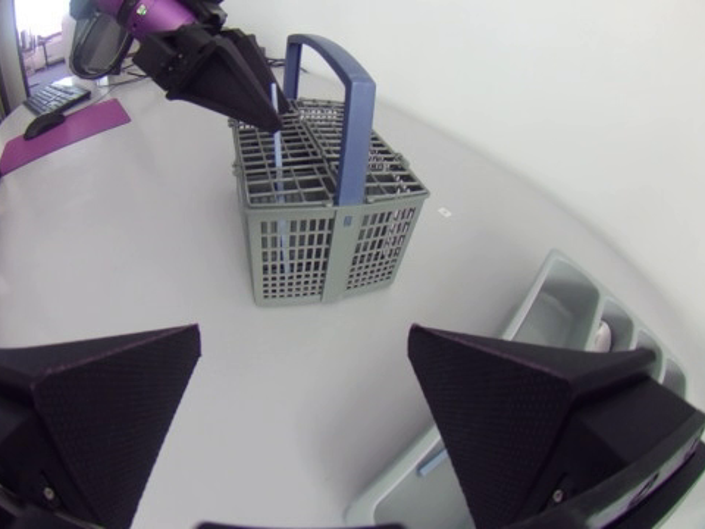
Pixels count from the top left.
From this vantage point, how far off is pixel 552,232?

485 millimeters.

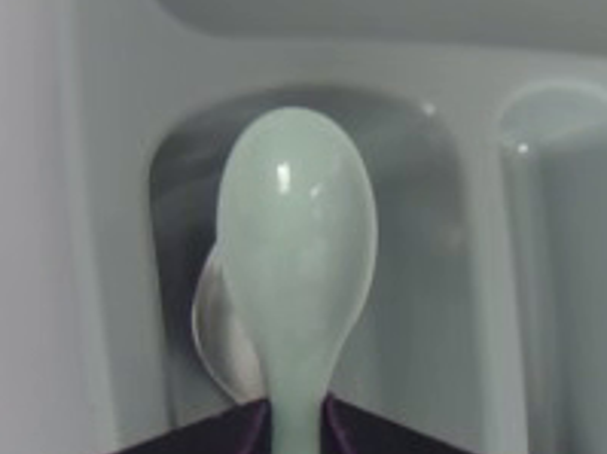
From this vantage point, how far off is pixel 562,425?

164 millimeters.

